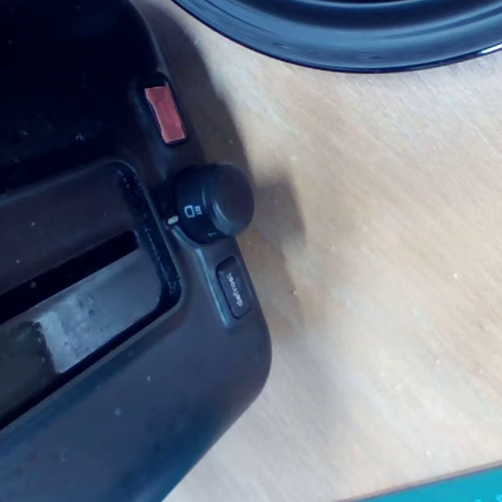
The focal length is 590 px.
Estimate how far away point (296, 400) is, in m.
0.383
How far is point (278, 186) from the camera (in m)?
0.327
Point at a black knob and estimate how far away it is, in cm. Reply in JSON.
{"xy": [213, 192], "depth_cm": 26.6}
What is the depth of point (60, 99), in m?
0.230
